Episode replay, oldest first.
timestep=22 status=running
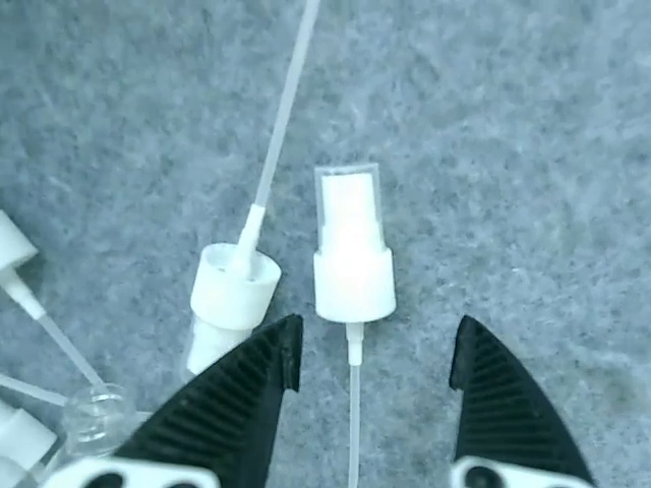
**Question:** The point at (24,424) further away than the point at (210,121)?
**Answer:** Yes

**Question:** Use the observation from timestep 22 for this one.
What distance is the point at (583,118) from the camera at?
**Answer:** Maybe 124 mm.

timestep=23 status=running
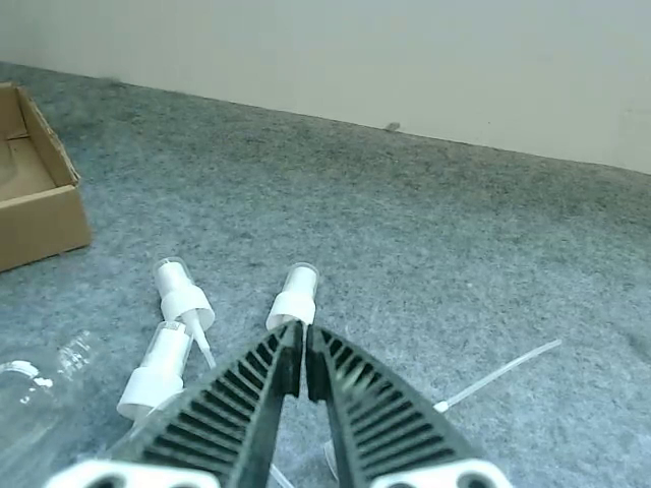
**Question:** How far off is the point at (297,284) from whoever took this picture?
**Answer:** Close to 245 mm.

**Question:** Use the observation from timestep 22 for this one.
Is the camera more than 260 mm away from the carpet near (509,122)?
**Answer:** No

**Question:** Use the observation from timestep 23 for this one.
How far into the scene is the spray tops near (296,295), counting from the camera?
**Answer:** 238 mm.

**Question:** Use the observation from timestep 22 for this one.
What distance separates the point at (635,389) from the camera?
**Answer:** Maybe 144 mm.

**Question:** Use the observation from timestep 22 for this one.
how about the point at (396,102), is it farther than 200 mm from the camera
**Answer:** No

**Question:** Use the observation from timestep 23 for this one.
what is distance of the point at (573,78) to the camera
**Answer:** Maybe 383 mm.

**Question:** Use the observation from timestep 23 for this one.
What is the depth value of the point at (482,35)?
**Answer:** Depth: 371 mm.

